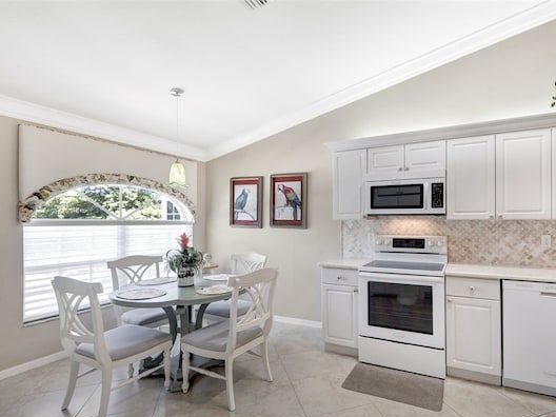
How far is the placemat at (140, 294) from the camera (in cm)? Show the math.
Opposite edges: (115, 295), (166, 292)
Physical span ≈ 40.3 cm
Apparent span = √((166 − 115)² + (295 − 292)²) = 51 px
Focal length ≈ 330 px
Depth = focal length × physical span ÷ apparent span = 330 × 40.3 ÷ 51 = 260.8 cm
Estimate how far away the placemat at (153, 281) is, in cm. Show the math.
Opposite edges: (136, 284), (176, 278)
Physical span ≈ 38.8 cm
Apparent span = √((176 − 136)² + (284 − 278)²) = 40 px
Depth = focal length × physical span ÷ apparent span = 330 × 38.8 ÷ 40 = 320.1 cm
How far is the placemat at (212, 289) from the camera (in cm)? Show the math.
Opposite edges: (196, 291), (231, 288)
Physical span ≈ 29.2 cm
Apparent span = √((231 − 196)² + (291 − 288)²) = 35 px
Depth = focal length × physical span ÷ apparent span = 330 × 29.2 ÷ 35 = 275.3 cm
